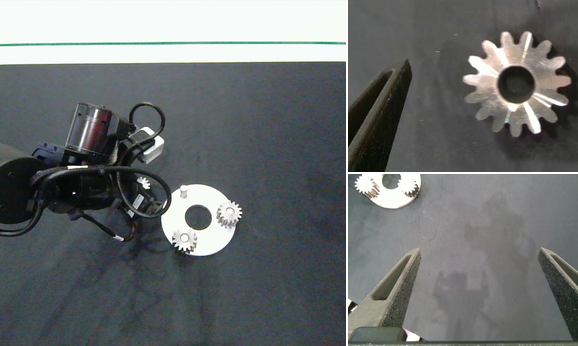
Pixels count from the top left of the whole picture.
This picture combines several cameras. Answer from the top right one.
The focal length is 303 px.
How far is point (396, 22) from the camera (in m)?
0.145
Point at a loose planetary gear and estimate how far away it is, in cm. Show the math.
Position in the image: (517, 83)
Opposite edges: (468, 84), (569, 84)
Size in the image = 569 − 468 = 101 px
Actual size ≈ 4.4 cm
Distance = focal length × actual size ÷ size in the image = 303 × 4.4 ÷ 101 = 13.2 cm
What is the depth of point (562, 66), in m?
0.139
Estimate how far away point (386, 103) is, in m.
0.098
